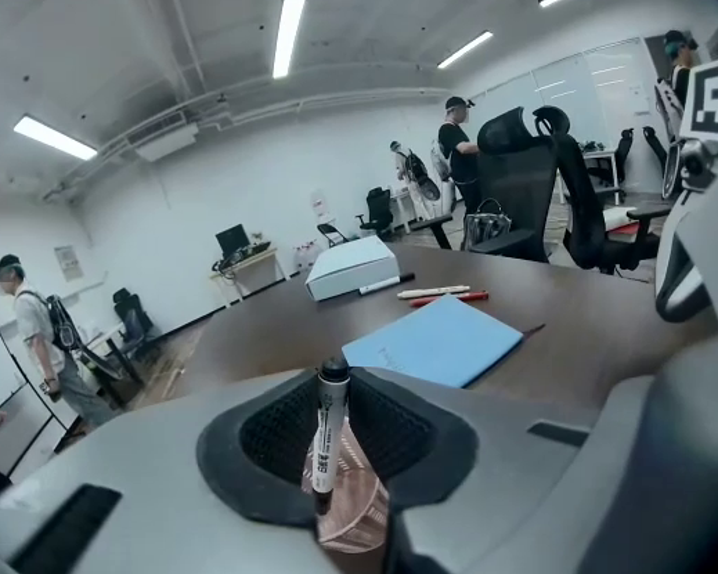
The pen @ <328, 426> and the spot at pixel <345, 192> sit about 12.9 feet from each other.
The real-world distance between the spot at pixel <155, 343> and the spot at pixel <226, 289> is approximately 6.3 feet.
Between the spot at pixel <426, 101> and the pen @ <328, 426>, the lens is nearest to the pen @ <328, 426>.
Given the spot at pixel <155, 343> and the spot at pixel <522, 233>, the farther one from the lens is the spot at pixel <155, 343>.
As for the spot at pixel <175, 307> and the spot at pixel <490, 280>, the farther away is the spot at pixel <175, 307>.
